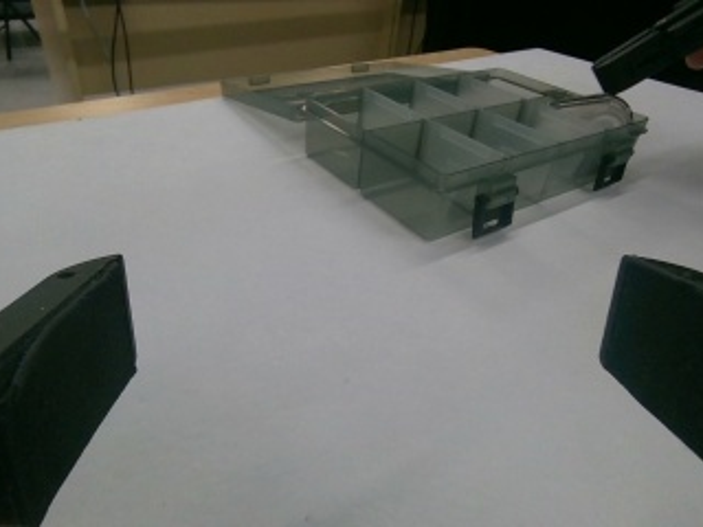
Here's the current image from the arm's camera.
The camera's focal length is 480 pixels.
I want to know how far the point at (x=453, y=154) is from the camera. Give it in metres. About 0.283 m
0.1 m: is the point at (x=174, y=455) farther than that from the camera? Yes
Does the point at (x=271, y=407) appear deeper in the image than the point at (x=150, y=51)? No
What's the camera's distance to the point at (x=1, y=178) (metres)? About 0.273 m
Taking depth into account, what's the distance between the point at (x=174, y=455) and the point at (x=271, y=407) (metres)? About 0.035 m
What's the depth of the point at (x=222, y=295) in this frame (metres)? About 0.211 m
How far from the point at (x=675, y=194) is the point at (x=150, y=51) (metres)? About 1.452 m
